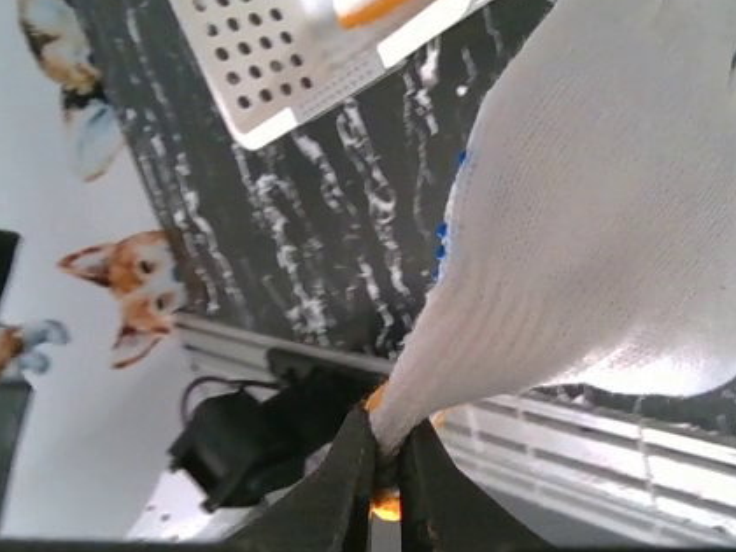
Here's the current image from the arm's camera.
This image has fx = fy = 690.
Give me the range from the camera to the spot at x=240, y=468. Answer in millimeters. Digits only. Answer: 520
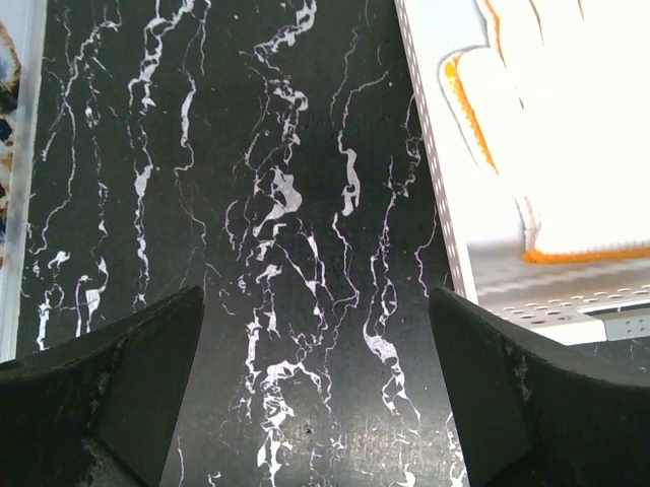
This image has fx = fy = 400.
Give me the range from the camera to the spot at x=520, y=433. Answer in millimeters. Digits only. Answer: 82
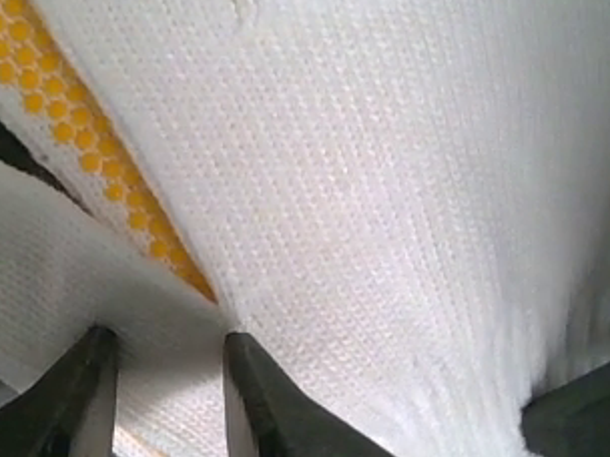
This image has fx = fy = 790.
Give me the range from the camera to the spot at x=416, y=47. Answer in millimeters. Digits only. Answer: 145
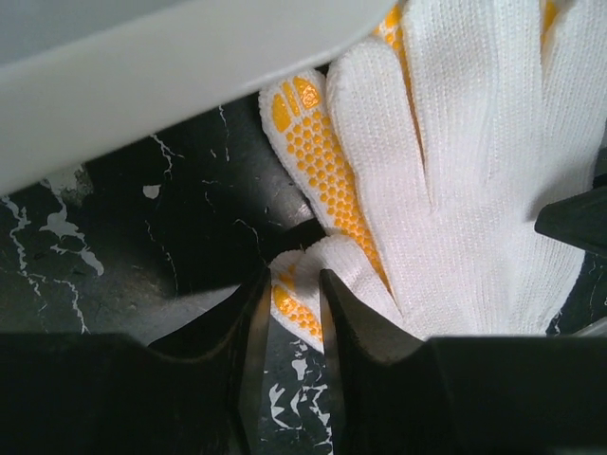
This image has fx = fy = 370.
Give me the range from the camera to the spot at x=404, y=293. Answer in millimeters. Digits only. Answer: 163
